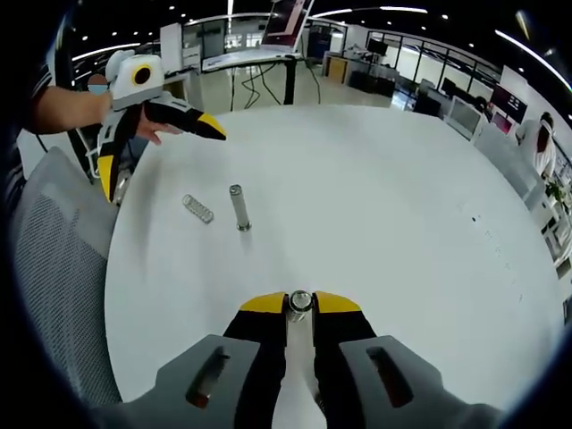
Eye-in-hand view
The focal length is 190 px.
Is the gap between the camera and the spot at (371, 104) smaller than 140 cm?
no
Tell me the distance between the camera and the spot at (426, 320).
13.7 cm
For my depth test, please say which of the spot at (290, 267) and the spot at (140, 179) is the farther object.
the spot at (140, 179)
Distance of the spot at (331, 111) from the lens?
46.6 cm
